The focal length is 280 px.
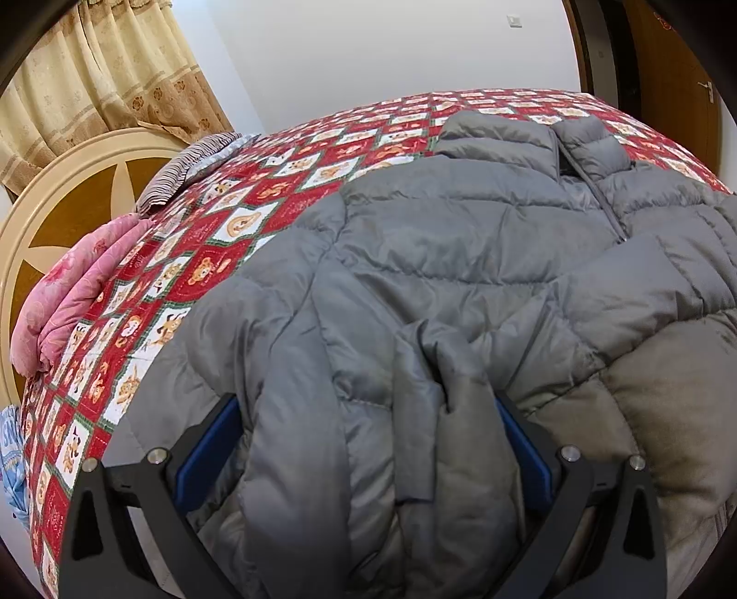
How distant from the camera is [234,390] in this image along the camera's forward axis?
4.18 inches

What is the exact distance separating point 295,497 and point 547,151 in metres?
0.252

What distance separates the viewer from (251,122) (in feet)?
5.188

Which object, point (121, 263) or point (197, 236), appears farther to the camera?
point (121, 263)

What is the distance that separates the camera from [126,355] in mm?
217

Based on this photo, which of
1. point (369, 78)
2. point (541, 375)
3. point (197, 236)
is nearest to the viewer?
point (541, 375)

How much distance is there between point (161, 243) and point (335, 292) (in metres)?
0.485

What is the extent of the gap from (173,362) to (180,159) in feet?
3.914

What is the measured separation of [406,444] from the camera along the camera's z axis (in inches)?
3.09

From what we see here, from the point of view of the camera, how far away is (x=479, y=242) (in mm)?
123

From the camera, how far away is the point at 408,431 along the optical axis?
0.264 feet

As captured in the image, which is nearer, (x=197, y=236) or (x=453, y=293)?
(x=453, y=293)

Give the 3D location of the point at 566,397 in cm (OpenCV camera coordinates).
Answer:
(7.4, 2.9, 7.9)

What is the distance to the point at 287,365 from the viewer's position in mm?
96

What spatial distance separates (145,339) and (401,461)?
0.270 meters

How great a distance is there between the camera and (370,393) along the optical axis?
0.313ft

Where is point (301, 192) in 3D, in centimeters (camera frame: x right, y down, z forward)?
(-7.5, -15.5, 32.9)

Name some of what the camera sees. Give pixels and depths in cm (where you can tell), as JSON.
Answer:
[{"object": "large grey puffer jacket", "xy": [461, 258], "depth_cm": 12.2}, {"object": "striped cloth", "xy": [184, 171], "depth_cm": 86.0}, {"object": "pink blanket", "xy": [69, 295]}, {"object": "round headboard", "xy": [69, 198]}]
